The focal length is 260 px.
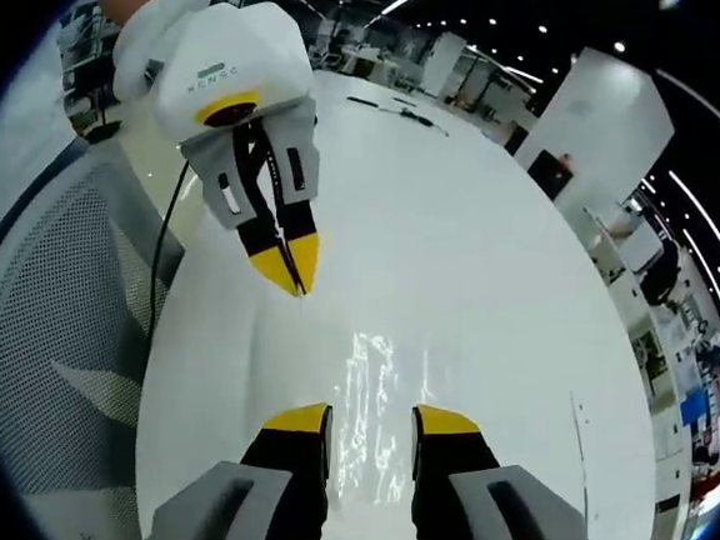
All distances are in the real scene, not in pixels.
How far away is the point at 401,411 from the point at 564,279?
1.957 feet

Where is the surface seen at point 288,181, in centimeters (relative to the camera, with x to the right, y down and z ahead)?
(-4.2, -5.2, 14.4)

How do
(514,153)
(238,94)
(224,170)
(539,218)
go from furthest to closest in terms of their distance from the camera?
(514,153), (539,218), (224,170), (238,94)

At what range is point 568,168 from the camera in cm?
165.9

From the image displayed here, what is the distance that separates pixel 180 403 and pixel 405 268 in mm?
311

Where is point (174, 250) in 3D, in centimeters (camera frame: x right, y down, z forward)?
(-21.6, -2.4, 25.1)

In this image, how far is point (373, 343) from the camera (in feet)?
0.88

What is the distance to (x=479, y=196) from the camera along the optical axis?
61.9cm

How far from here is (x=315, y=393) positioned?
218 mm

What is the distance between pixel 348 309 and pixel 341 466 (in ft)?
0.54

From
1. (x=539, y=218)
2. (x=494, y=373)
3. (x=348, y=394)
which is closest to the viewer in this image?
(x=348, y=394)

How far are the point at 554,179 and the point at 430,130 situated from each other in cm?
166.2

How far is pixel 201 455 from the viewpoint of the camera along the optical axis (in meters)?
0.15

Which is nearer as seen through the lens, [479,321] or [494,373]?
[494,373]

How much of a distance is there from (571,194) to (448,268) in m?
2.31

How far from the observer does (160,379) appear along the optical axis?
0.17 m

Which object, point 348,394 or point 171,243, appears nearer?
point 348,394

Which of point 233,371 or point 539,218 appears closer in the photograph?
point 233,371

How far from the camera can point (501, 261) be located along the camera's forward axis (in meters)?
0.46

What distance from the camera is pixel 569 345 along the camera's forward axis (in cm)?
38.3

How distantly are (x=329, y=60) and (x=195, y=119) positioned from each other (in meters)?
5.30

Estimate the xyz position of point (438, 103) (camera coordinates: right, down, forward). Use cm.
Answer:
(141.9, -313.8, 405.6)

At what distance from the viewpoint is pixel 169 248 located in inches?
9.62
